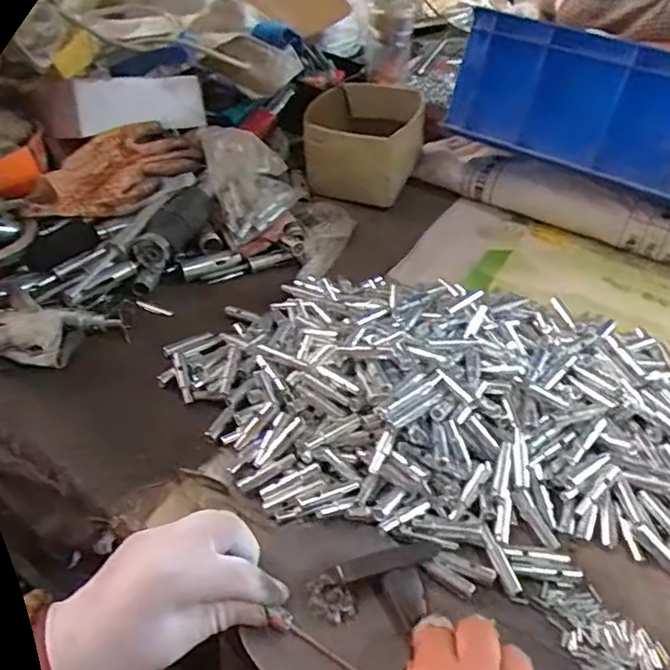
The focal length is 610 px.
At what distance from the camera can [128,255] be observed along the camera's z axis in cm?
64.1

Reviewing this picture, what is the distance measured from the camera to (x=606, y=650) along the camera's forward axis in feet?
1.371

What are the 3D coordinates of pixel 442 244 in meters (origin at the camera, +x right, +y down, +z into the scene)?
(0.132, -0.112, 0.755)

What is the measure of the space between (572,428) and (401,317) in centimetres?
18.6

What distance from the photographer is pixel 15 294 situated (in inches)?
24.39

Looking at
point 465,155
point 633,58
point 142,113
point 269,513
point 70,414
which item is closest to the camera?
point 269,513

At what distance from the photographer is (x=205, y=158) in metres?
0.719

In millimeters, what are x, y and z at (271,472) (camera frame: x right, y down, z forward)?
(-51, 111, 492)

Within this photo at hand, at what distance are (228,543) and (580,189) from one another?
0.629 metres

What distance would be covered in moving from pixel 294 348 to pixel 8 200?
34.0cm

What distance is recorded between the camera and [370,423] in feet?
1.644

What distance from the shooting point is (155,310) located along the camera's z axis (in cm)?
65.0

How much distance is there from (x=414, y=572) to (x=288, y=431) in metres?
0.147

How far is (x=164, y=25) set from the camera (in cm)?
73.6

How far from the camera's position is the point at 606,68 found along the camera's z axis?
67.9 cm

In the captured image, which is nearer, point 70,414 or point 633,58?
point 70,414

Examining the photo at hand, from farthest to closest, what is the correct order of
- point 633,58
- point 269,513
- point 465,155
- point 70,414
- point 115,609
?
point 465,155, point 633,58, point 70,414, point 269,513, point 115,609

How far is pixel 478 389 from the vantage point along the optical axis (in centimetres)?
52.5

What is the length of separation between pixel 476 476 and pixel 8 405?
41.0cm

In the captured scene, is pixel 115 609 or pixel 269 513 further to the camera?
pixel 269 513

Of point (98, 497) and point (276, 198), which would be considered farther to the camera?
point (276, 198)

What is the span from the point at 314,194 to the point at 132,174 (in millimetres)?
237

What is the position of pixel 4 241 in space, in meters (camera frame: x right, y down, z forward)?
(-0.339, -0.096, 0.628)
